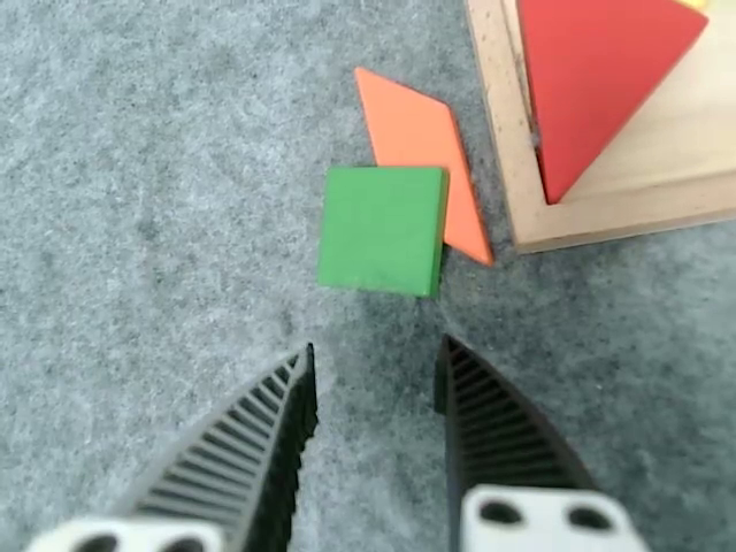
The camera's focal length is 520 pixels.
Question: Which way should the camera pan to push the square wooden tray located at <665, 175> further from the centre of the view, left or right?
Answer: left

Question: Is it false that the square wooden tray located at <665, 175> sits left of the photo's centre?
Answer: yes

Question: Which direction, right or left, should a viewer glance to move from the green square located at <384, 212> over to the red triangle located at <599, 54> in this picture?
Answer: right

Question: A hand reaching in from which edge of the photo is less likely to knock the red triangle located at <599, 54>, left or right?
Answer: left

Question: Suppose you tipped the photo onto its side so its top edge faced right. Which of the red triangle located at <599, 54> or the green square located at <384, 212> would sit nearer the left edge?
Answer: the green square

